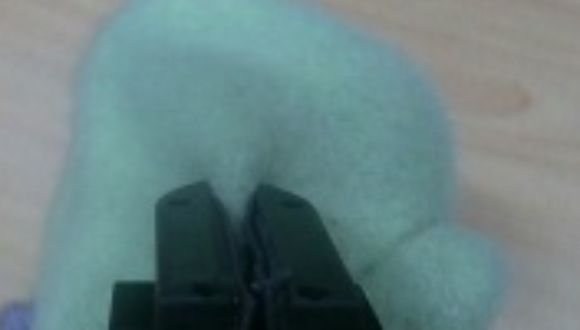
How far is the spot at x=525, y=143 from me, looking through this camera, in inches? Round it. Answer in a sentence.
The spot at x=525, y=143 is at a depth of 10 in.

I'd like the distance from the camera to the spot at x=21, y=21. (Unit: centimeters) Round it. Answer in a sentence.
From where the picture was taken, the spot at x=21, y=21 is about 26 cm away.

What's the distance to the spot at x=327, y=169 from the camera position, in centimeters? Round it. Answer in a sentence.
Looking through the camera, the spot at x=327, y=169 is about 14 cm away.

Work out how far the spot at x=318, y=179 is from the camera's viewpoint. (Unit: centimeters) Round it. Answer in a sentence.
From the lens, the spot at x=318, y=179 is about 14 cm away.

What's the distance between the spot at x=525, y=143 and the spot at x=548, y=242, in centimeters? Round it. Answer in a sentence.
The segment joining the spot at x=525, y=143 and the spot at x=548, y=242 has a length of 3 cm.

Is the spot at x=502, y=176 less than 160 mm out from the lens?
no

